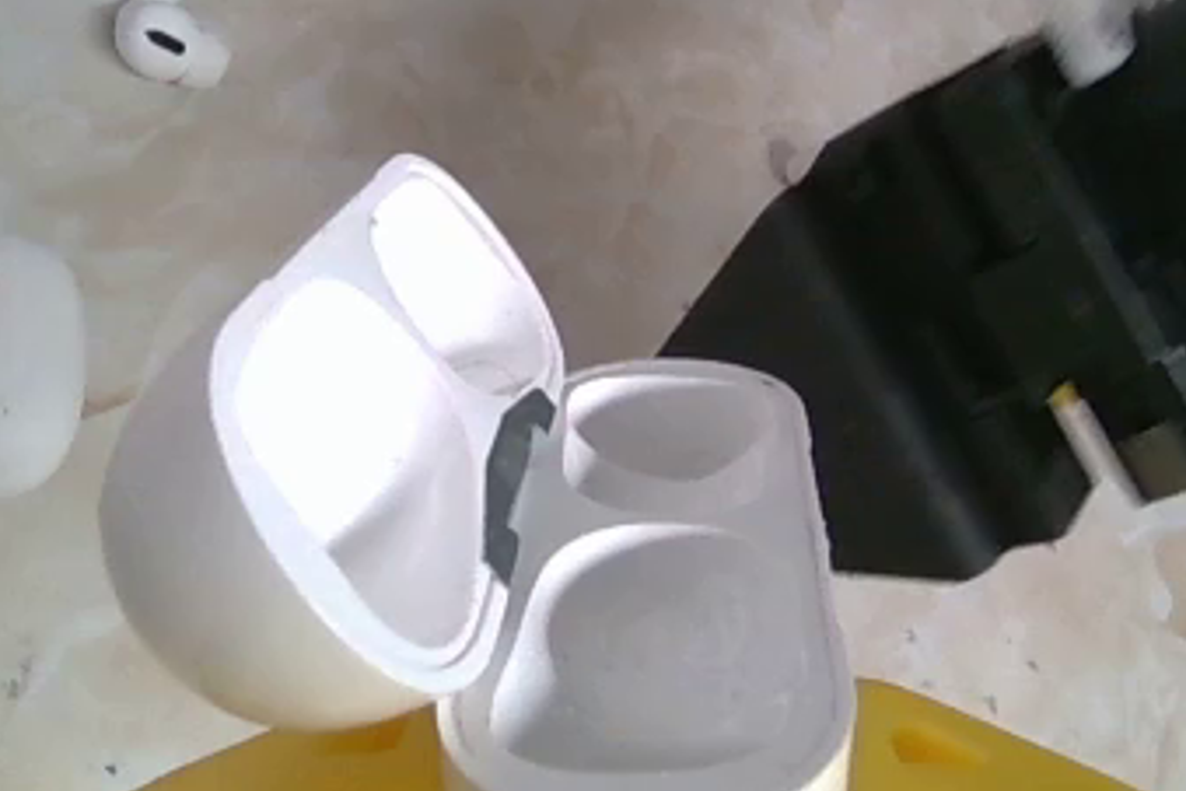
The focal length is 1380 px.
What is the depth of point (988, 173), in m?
0.172
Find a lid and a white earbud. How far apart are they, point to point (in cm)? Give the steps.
Lid: pixel (386, 383), depth ≈ 7.9 cm
White earbud: pixel (159, 36), depth ≈ 27.1 cm
Difference across the image ≈ 9.5 cm
Depth difference = 27.1 − 7.9 = 19.2 cm
Straight-line distance = √(difference across the image² + depth difference²) = √(9.5² + 19.2²) = 21.4 cm
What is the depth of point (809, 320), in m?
0.196
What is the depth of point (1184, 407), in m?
0.171
